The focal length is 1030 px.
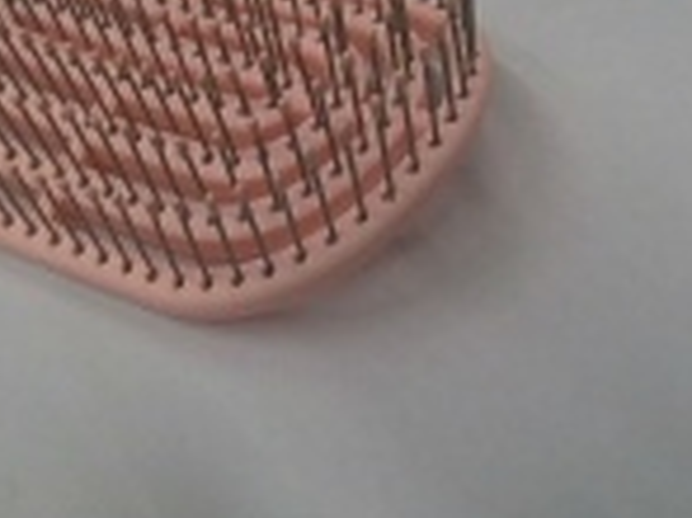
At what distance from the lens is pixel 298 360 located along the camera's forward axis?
151 millimetres

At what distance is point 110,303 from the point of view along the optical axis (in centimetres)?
16.0

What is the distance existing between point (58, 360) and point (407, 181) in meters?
0.059

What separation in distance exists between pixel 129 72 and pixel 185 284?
4.0cm

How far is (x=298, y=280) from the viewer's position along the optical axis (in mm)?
148

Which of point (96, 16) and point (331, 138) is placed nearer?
point (331, 138)

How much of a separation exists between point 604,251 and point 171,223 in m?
0.065

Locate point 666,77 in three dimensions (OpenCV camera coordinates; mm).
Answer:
(54, -31, 174)

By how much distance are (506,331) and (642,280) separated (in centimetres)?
2.2

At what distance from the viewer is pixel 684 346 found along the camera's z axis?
0.477 ft

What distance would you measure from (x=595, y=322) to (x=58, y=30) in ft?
0.338

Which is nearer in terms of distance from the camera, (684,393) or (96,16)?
(684,393)

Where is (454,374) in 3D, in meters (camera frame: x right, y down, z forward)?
(0.016, 0.017, 0.147)

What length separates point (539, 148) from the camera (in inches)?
6.62

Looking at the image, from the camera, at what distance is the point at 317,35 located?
173 mm

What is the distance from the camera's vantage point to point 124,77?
0.169m

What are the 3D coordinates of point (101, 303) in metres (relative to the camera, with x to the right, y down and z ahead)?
(-0.038, 0.007, 0.161)

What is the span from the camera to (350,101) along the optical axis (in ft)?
0.518

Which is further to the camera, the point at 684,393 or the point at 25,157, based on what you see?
the point at 25,157

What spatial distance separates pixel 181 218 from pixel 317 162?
0.022 m

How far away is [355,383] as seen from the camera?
14.8 centimetres
